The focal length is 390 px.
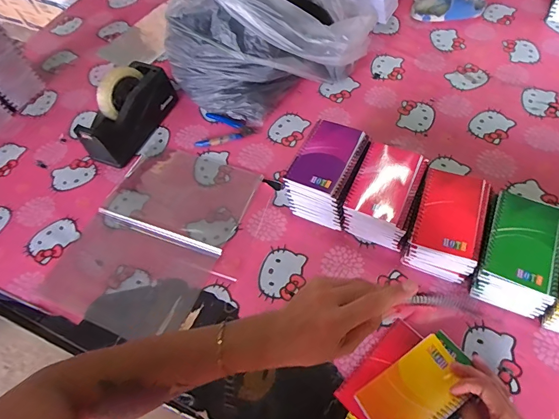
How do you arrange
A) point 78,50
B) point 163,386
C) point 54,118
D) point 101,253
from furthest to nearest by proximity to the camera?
point 78,50
point 54,118
point 101,253
point 163,386

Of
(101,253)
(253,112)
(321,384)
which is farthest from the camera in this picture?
(253,112)

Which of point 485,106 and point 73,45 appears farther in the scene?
point 73,45

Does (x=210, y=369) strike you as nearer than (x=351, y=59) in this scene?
Yes

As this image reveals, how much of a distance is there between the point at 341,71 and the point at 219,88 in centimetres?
25.8

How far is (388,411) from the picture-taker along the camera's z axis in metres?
0.497

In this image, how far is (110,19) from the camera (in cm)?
113.4

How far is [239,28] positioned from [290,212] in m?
0.359

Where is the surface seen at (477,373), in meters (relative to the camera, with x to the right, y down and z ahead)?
(0.245, 0.200, 0.478)

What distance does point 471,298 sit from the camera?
1.845 ft

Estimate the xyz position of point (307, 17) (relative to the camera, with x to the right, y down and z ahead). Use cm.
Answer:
(5.3, -35.4, 69.2)

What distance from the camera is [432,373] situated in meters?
0.502

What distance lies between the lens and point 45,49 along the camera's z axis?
105.7cm

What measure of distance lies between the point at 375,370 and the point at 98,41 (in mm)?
1057

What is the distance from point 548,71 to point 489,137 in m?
0.242

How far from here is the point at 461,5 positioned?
86.2 cm

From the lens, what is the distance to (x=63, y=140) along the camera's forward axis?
2.935 feet

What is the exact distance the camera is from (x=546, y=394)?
1.629 ft

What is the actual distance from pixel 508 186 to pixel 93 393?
651 millimetres

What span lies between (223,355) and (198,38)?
1.898 ft

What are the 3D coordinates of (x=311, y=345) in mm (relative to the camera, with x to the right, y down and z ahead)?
(34, 129, 391)

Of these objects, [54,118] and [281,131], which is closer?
[281,131]

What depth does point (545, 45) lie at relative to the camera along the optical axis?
80.2 centimetres
